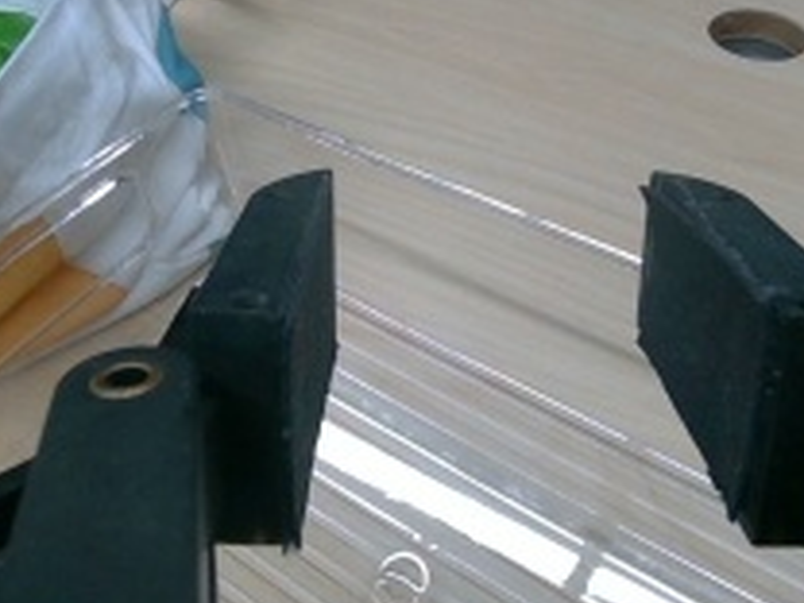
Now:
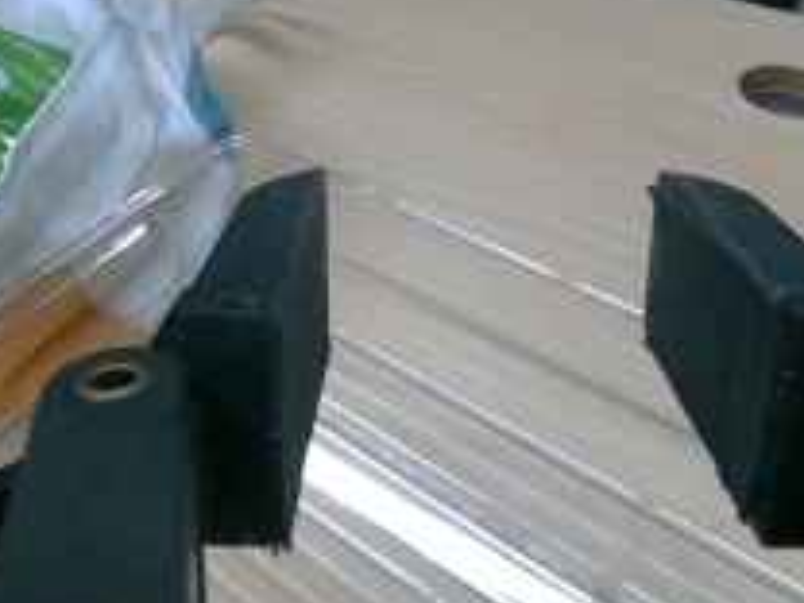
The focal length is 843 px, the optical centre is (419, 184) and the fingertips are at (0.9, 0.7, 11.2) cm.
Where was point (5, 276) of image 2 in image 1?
out of view
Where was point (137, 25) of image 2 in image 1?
out of view
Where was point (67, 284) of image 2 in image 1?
[39, 237]
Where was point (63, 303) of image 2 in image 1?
[37, 257]
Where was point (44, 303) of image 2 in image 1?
[17, 256]
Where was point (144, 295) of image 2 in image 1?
[119, 251]
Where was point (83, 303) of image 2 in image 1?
[57, 258]
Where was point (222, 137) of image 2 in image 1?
[189, 90]
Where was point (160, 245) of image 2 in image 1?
[133, 201]
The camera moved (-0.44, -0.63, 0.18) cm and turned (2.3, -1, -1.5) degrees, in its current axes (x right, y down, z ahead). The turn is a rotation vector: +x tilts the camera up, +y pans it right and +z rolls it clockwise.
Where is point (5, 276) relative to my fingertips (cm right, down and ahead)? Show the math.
Same point in image 1: out of view, so can't triangulate
Depth ≈ 23.2 cm
Right of the camera = (x - centre x) × depth / focal length = (5 - 419) × 23.2 / 843 = -11.4 cm
Down from the camera = (y - centre y) × depth / focal length = (276 - 184) × 23.2 / 843 = 2.5 cm
Offset = (right, down, depth) - fingertips = (-11.4, 2.5, 23.2) - (0.9, 0.7, 11.2) = (-12.3, 1.8, 12.0) cm
Between the fingers? no
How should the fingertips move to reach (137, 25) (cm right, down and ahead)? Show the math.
Same point in image 1: out of view, so can't triangulate
Depth ≈ 30.7 cm
Right of the camera = (x - centre x) × depth / focal length = (137 - 419) × 30.7 / 843 = -10.3 cm
Down from the camera = (y - centre y) × depth / focal length = (25 - 184) × 30.7 / 843 = -5.8 cm
Offset = (right, down, depth) - fingertips = (-10.3, -5.8, 30.7) - (0.9, 0.7, 11.2) = (-11.2, -6.5, 19.5) cm
Between the fingers? no
